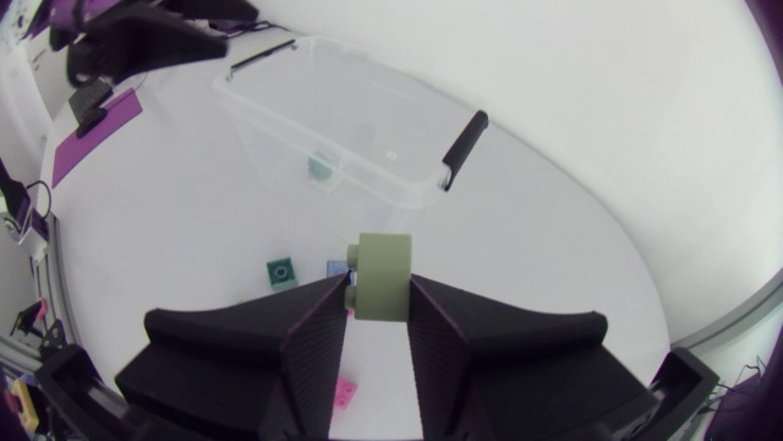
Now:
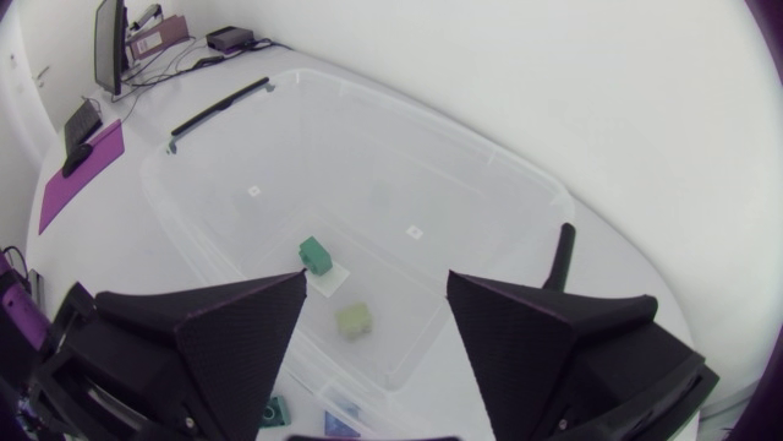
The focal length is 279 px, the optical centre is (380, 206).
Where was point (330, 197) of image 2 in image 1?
[330, 129]
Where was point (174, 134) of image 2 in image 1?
[233, 67]
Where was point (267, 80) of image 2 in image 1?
[293, 41]
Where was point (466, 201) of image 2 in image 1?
[423, 114]
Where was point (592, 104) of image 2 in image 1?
[533, 68]
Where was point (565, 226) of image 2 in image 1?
[479, 113]
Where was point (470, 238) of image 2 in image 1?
[428, 142]
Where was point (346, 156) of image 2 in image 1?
[344, 94]
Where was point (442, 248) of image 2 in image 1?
[410, 153]
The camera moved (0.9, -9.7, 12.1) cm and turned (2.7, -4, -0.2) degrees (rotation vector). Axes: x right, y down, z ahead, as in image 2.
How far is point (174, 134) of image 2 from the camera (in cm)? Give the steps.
Same point in image 1: (233, 67)
Lens distortion: too large to triangulate
Estimated depth: about 17.5 cm
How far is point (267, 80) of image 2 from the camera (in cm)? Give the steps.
Same point in image 1: (293, 41)
Lens distortion: too large to triangulate
Estimated depth: about 23.0 cm
